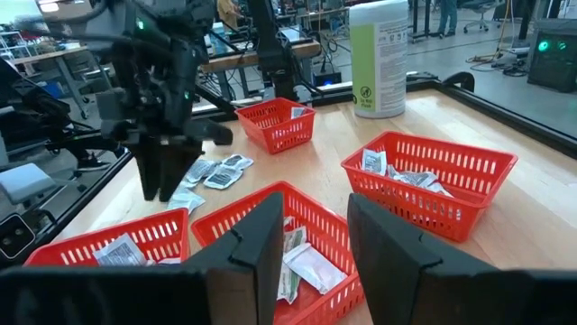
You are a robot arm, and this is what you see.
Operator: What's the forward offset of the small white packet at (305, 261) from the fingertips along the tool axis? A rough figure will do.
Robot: Looks like 13 cm.
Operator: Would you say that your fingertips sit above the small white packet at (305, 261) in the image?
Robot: Yes.
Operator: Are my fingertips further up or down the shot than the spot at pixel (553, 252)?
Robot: The fingertips are further up in the shot.
